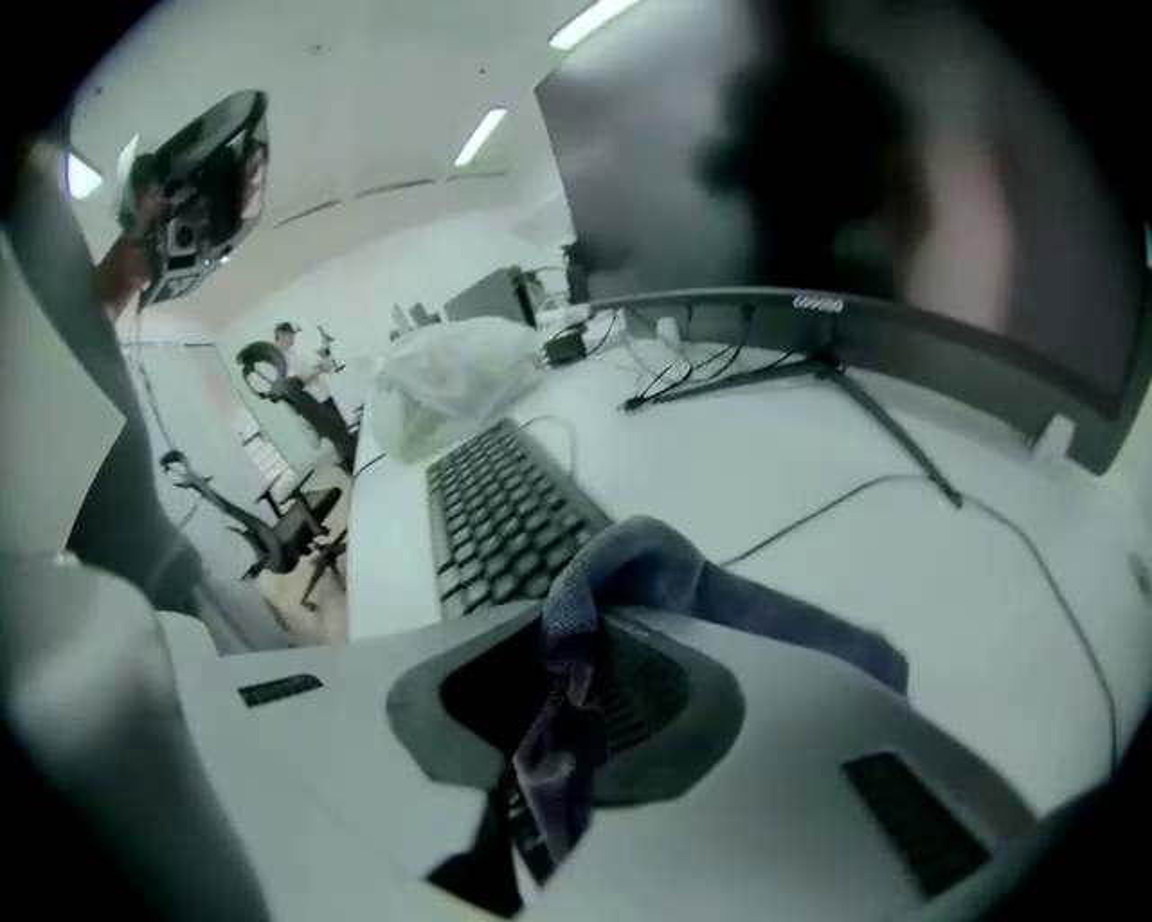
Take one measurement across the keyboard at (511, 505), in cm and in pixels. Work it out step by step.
Real span ~ 14.0 cm
Edge pixels: (437, 580), (554, 463)
Span in pixels = sqrt((554 - 437)**2 + (580 - 463)**2) = 165 px
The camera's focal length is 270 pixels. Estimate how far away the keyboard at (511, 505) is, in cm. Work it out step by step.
Depth = focal length * real span / span in pixels = 270 * 14.0 / 165 = 22.9 cm
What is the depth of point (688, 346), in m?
0.421
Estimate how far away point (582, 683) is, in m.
0.091
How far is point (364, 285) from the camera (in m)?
2.656
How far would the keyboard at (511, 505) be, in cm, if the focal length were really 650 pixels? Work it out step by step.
Depth = focal length * real span / span in pixels = 650 * 14.0 / 165 = 55.2 cm
